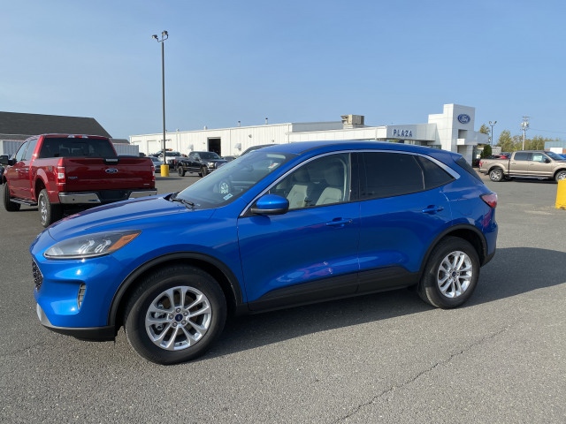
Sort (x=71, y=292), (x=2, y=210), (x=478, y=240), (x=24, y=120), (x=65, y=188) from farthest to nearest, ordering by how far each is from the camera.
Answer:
(x=24, y=120) → (x=2, y=210) → (x=65, y=188) → (x=478, y=240) → (x=71, y=292)

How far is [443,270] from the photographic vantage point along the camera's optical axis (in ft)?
14.8

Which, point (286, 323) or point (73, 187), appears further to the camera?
point (73, 187)

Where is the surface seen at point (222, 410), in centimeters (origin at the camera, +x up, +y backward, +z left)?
(-124, -280, 38)

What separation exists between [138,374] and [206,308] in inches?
25.8

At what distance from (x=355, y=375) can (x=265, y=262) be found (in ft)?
3.53

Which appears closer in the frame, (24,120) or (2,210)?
(2,210)

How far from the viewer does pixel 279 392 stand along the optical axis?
301 cm

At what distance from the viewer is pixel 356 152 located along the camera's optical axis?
424cm

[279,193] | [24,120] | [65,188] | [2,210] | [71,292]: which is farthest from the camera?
[24,120]

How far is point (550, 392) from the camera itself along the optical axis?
3.00 metres

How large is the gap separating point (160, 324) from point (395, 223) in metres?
2.23

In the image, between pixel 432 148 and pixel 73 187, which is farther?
pixel 73 187

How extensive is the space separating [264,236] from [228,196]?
511mm

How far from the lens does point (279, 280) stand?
3.66m

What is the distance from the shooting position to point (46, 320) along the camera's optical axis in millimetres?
3260

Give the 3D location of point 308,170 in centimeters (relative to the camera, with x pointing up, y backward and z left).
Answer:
(36, -397, -22)

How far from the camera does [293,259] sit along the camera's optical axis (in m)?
3.68

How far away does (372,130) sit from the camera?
41938 millimetres

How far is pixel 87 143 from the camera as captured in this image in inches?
400

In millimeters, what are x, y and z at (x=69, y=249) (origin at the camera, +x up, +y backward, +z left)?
(-270, -3230, 1535)

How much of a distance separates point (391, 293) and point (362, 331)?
4.03 ft

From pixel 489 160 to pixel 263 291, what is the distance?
2616cm
